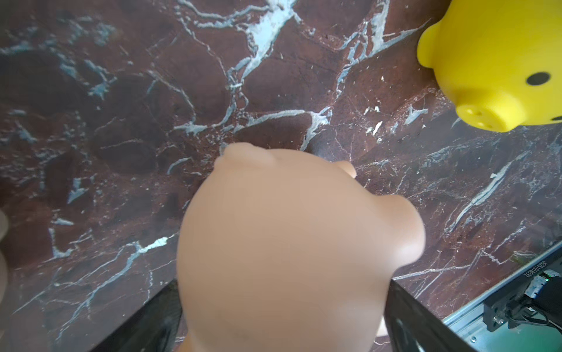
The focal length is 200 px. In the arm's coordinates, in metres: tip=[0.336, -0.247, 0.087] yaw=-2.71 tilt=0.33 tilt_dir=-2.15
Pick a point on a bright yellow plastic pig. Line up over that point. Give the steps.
Bright yellow plastic pig: pixel (490, 50)
Going straight down, the gripper lands at: (255, 216)
Error right in the image ≈ 0.123 m
Error up in the image ≈ 0.105 m
Image right, in the arm's axes = (cos(yaw), sin(yaw)) = (cos(-2.71), sin(-2.71)) = (-0.908, -0.418)
Image up, in the arm's axes = (-sin(yaw), cos(yaw)) = (0.418, -0.908)
Move = error right × image right + error up × image up = 0.123 × (-0.908, -0.418) + 0.105 × (0.418, -0.908) = (-0.068, -0.147) m
New position = tip + move = (0.336, -0.247) + (-0.068, -0.147) = (0.268, -0.394) m
Length of the move = √((-0.068)² + (-0.147)²) = 0.162 m
Already lined up (within 0.02 m)? 0.162 ≥ 0.02, so no
